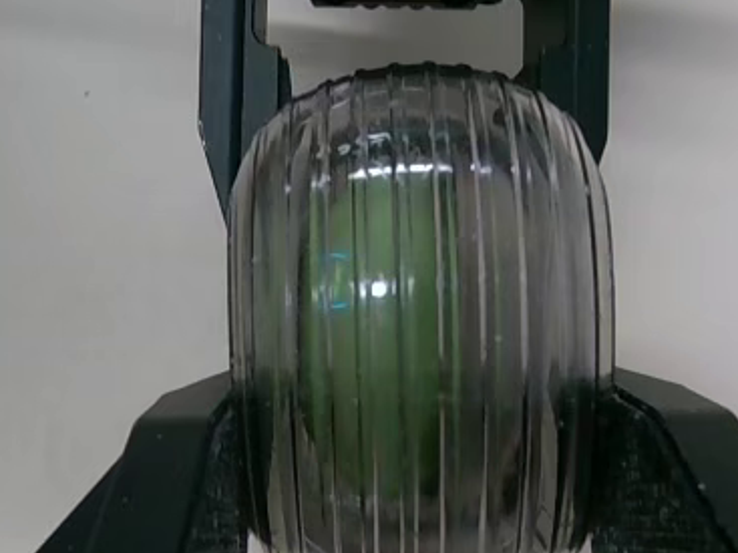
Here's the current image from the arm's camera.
estimated depth of pixel x=417, y=399 = 3.1 inches.
camera-to-pixel x=262, y=415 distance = 3.3 inches.
est. distance pixel x=256, y=445 to pixel x=576, y=399 = 1.4 inches.
depth to pixel x=471, y=292 = 3.1 inches.
measured depth of pixel x=576, y=399 = 3.3 inches.
pixel x=256, y=445 camera range = 3.4 inches.
pixel x=369, y=258 distance from lens = 3.2 inches.
